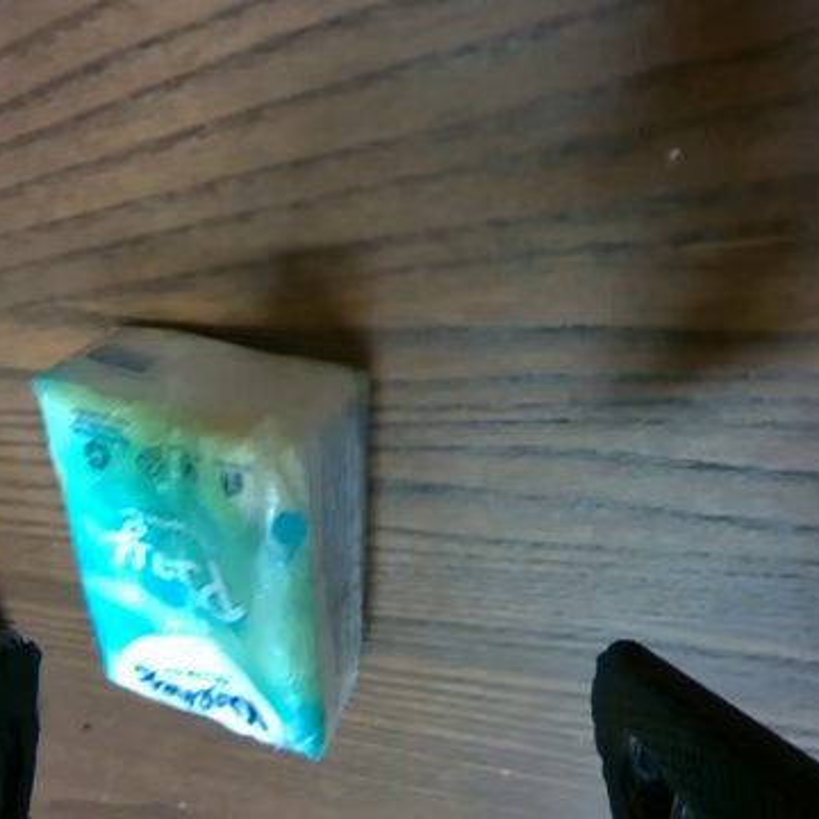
Query: How far forward until the jaws are level with the teal packet at (x=208, y=431)?
Result: 2.6 cm
Query: Tell me the sideways distance I'd have to cover to line up with the teal packet at (x=208, y=431).
Result: left: 1.9 cm
Query: Should the gripper go up or down in the onboard camera view so it's aimed squarely at the teal packet at (x=208, y=431)?
Result: up
